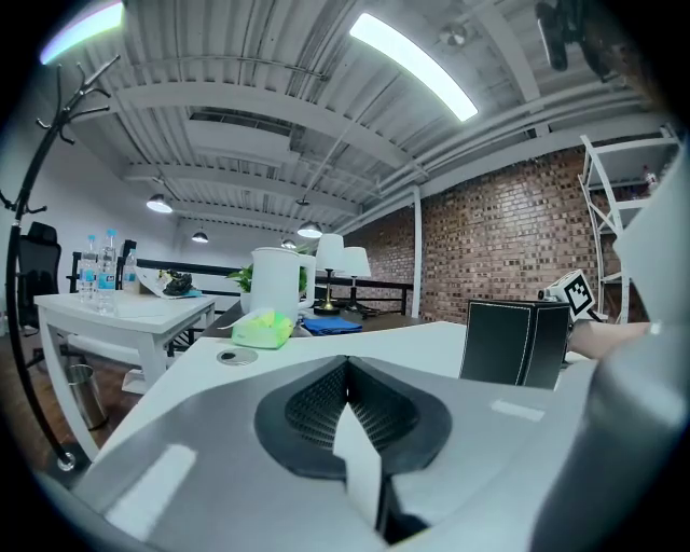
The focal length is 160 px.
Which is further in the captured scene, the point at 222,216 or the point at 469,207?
the point at 222,216

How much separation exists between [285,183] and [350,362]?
3.995 metres

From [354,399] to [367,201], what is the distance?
4.292m

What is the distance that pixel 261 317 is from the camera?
0.935 feet

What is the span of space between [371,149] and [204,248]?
501.3 centimetres

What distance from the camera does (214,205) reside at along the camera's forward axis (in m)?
3.670

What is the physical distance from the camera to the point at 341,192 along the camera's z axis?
142.02 inches

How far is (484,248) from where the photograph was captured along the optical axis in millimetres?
1580

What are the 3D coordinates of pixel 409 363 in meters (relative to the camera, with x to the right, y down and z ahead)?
(0.109, 0.153, 0.249)

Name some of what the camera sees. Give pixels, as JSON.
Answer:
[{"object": "holder", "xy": [515, 343]}]

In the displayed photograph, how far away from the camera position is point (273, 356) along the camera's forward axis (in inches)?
9.70

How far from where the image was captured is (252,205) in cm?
405.2

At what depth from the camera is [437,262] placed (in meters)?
2.180

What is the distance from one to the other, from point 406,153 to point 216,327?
10.021 feet

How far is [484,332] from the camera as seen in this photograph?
0.142m

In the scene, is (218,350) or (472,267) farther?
(472,267)

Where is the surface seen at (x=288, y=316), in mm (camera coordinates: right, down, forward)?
(-162, 118, 440)
